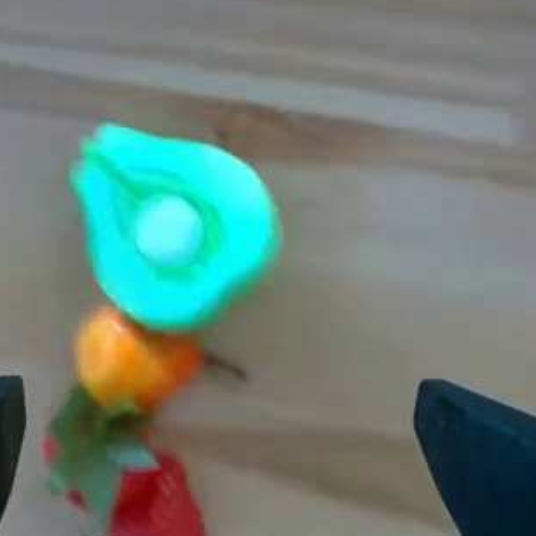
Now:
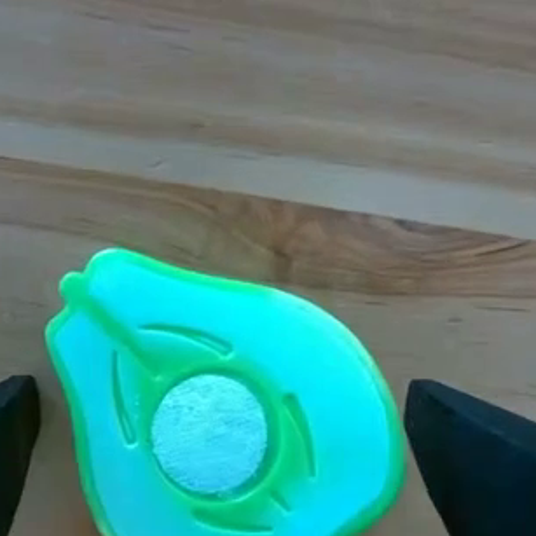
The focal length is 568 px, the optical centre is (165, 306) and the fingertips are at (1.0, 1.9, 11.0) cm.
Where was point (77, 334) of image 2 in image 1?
[93, 176]
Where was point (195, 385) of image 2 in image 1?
[160, 203]
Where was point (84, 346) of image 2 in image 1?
[97, 183]
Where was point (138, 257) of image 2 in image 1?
[128, 129]
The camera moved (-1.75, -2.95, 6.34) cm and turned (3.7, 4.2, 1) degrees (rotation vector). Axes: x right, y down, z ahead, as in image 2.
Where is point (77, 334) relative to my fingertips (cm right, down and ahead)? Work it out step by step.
Match in image 1: (93, 176)
Lens distortion: small
Without the rotation = (93, 176) rotated by (-3.7, -4.2, -1) degrees = (49, 214)
Disparity in y = 214 - 334 = -120 px
Pixels from centre = 214 - 306 = -92 px
Depth = (focal length * move down - pixels from centre * move ahead) / disparity = (568 * (-2.95) - (-92) * 6.34) / (-120) = (-1675.6 - (-583.28)) / (-120) = -1092.32 / (-120) = 9.1 cm
Right of the camera = (x - centre x) * depth / focal length = (77 - 165) * 9.1 / 568 = -1.4 cm
Down from the camera = (y - centre y) * depth / focal length = (334 - 306) * 9.1 / 568 = 0.4 cm
Offset = (right, down, depth) - fingertips = (-1.4, 0.4, 9.1) - (1.0, 1.9, 11.0) = (-2.4, -1.5, -1.9) cm
Between the fingers? no
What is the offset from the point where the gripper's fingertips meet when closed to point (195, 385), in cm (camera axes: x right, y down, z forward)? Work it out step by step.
Match in image 1: (160, 203)
Lens distortion: small
Without the rotation = (160, 203) rotated by (-3.7, -4.2, -1) degrees = (117, 241)
Disparity in y = 241 - 385 = -144 px
Pixels from centre = 241 - 306 = -65 px
Depth = (focal length * move down - pixels from centre * move ahead) / disparity = (568 * (-2.95) - (-65) * 6.34) / (-144) = (-1675.6 - (-412.1)) / (-144) = -1263.5 / (-144) = 8.8 cm
Right of the camera = (x - centre x) * depth / focal length = (195 - 165) * 8.8 / 568 = 0.5 cm
Down from the camera = (y - centre y) * depth / focal length = (385 - 306) * 8.8 / 568 = 1.2 cm
Offset = (right, down, depth) - fingertips = (0.5, 1.2, 8.8) - (1.0, 1.9, 11.0) = (-0.5, -0.7, -2.2) cm
Between the fingers? maybe
